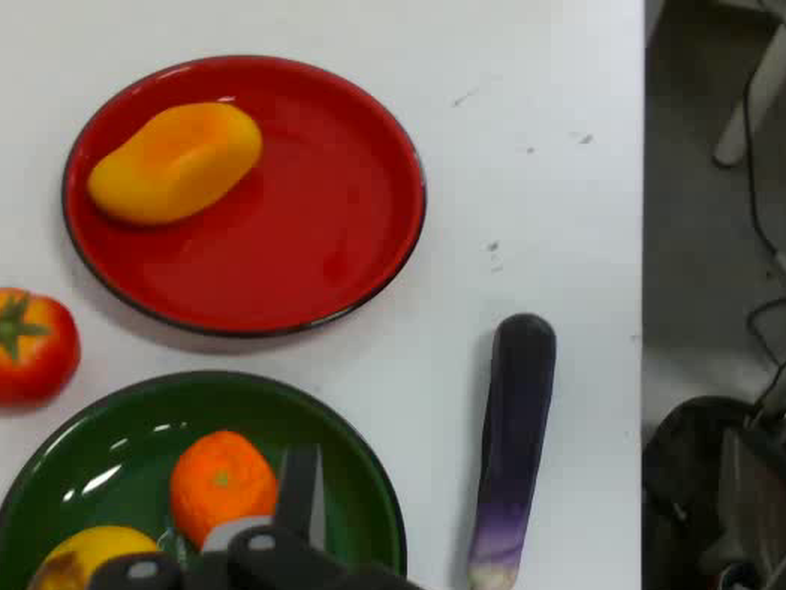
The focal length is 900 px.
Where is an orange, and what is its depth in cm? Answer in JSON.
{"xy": [223, 482], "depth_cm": 48.5}
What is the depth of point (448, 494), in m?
0.547
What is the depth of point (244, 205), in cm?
64.1
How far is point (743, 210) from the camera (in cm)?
152.5
